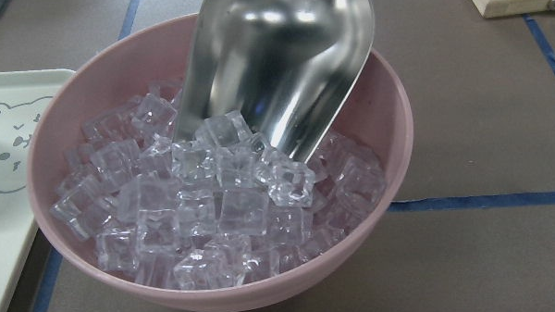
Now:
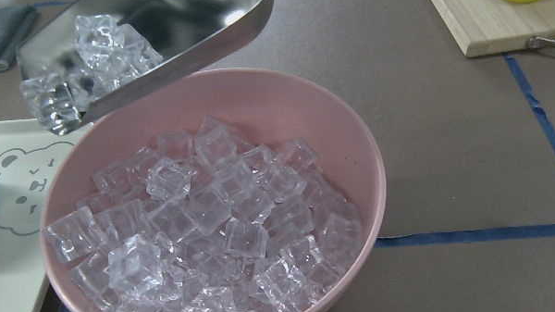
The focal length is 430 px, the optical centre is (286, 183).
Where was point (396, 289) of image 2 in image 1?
[408, 255]
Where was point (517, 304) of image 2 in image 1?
[538, 272]
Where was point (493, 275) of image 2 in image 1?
[512, 242]
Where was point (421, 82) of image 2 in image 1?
[435, 42]
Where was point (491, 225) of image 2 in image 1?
[510, 190]
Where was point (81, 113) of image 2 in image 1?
moved
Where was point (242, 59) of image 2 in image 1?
hidden
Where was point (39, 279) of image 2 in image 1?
[23, 238]
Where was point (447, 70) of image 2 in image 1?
[463, 31]
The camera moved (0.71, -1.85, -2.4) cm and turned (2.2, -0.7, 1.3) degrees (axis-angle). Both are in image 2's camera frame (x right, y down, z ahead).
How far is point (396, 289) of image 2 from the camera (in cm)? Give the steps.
In image 1: (408, 255)
Lens distortion: small
Without the rotation = (408, 255) rotated by (-2.2, 0.7, -1.3) degrees = (416, 269)
Parallax in x = 416 - 396 = 20 px
Pixels from centre = 416 - 286 = 130 px
Depth = (focal length * move right - pixels from centre * move ahead) / parallax = (430 * 0.71 - 130 * (-2.4)) / 20 = (305.3 - (-312)) / 20 = 617.3 / 20 = 30.9 cm
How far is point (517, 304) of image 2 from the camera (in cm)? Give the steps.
In image 1: (538, 272)
Lens distortion: small
Without the rotation = (538, 272) rotated by (-2.2, 0.7, -1.3) degrees = (549, 284)
Parallax in x = 549 - 517 = 32 px
Pixels from centre = 549 - 286 = 263 px
Depth = (focal length * move right - pixels from centre * move ahead) / parallax = (430 * 0.71 - 263 * (-2.4)) / 32 = (305.3 - (-631.2)) / 32 = 936.5 / 32 = 29.3 cm
